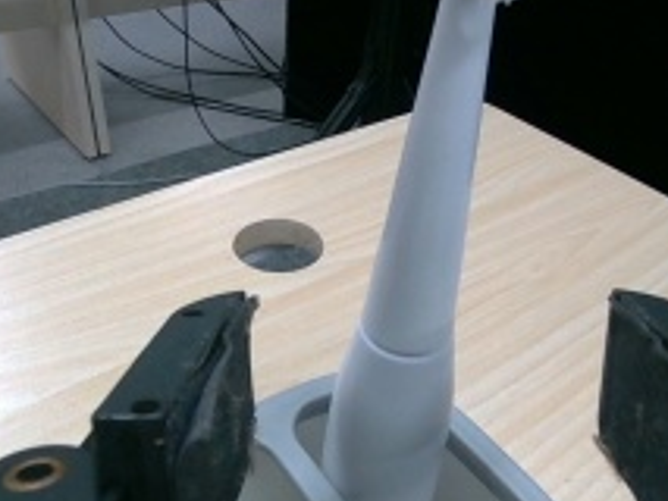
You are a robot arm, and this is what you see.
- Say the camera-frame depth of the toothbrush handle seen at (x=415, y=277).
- 10.4 cm
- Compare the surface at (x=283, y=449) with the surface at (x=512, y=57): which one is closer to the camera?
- The surface at (x=283, y=449)
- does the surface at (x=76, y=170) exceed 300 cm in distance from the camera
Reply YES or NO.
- NO
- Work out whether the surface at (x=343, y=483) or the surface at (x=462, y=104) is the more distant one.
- The surface at (x=343, y=483)
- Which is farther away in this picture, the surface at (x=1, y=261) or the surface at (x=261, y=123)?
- The surface at (x=261, y=123)
